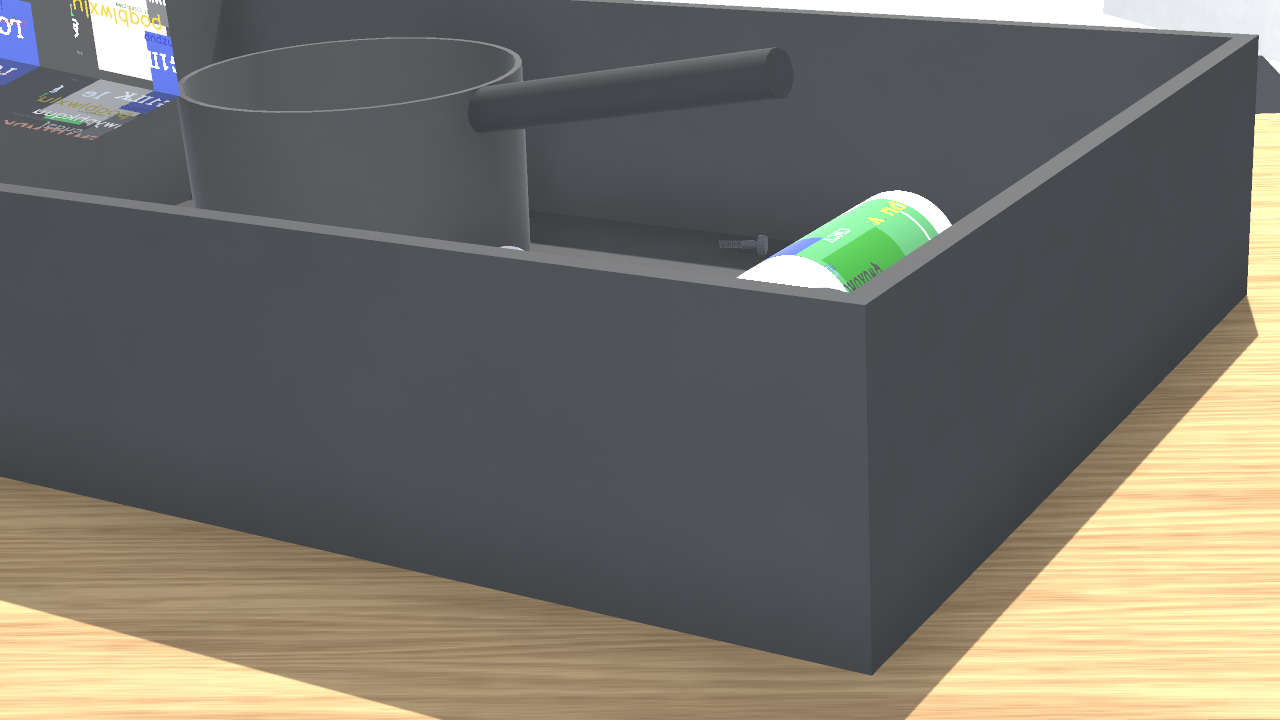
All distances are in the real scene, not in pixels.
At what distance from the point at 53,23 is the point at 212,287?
27.3cm

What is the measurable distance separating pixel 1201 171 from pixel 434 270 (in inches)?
14.14

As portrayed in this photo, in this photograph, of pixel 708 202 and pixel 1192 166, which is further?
pixel 708 202

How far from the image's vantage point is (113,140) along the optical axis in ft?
3.795

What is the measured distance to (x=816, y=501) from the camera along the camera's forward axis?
0.638 meters

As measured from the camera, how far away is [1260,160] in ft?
3.877

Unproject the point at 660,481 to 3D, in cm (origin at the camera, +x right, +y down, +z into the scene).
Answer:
(0.6, 3.8, 66.7)

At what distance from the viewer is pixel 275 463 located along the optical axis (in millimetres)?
755

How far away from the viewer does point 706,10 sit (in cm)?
105.6

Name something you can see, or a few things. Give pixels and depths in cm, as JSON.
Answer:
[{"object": "bolt", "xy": [757, 244], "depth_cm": 105.0}]

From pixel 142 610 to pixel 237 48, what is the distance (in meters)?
0.578

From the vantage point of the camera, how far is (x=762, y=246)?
3.444 feet

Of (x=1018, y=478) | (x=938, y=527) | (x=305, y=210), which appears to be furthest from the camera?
(x=305, y=210)

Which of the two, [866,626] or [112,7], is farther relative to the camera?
[112,7]

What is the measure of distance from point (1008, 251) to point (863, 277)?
0.168 metres

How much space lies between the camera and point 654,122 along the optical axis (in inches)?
43.06

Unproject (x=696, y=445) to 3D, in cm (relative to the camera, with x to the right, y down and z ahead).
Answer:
(1.8, 2.7, 65.5)

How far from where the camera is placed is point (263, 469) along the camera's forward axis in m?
0.759
